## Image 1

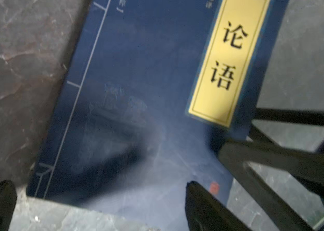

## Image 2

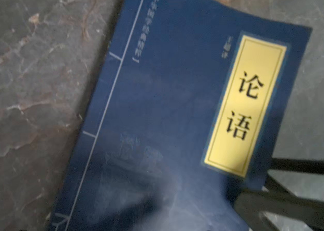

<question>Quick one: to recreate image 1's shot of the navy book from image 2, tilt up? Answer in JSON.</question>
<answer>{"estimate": "no"}</answer>
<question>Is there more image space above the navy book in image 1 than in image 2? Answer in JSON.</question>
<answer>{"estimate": "no"}</answer>
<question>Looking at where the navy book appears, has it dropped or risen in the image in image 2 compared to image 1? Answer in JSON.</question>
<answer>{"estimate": "dropped"}</answer>
